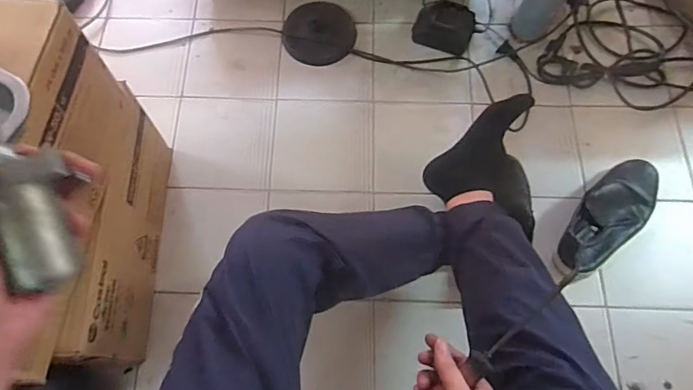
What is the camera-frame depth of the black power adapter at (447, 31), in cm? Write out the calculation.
Opposite edges: (416, 17), (472, 36)
Actual size across the view ≈ 12.5 cm
Size in pixels = √((472 − 416)² + (36 − 17)²) = 59 px
Focal length ≈ 500 px
Depth = focal length × actual size ÷ size in pixels = 500 × 12.5 ÷ 59 = 105.9 cm
